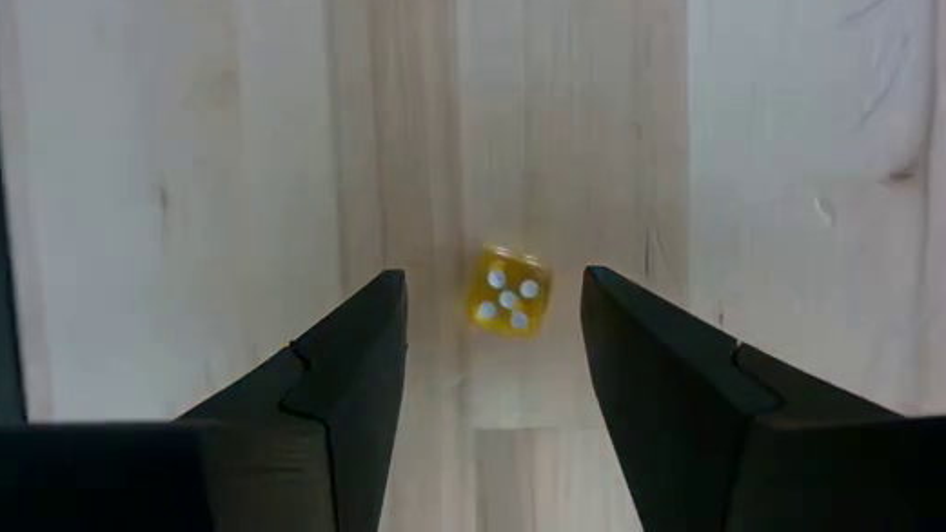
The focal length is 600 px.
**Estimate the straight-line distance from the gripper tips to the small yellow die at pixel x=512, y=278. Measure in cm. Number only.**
0.8

